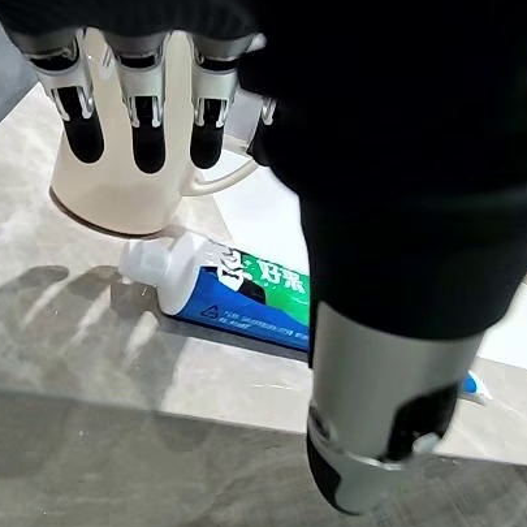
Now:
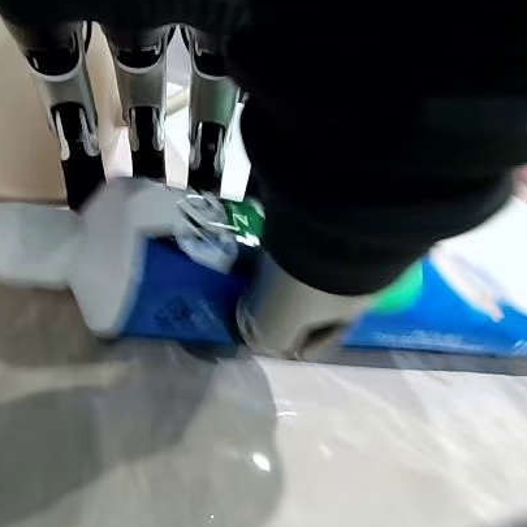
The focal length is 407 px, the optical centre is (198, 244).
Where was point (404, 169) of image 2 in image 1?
on the gripper
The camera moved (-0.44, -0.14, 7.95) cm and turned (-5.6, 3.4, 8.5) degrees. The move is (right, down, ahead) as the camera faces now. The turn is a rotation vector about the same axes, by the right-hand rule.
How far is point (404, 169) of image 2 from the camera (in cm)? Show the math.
Same point in image 1: it moves with the camera, so can't triangulate
Depth by eye ≈ 6.0 cm
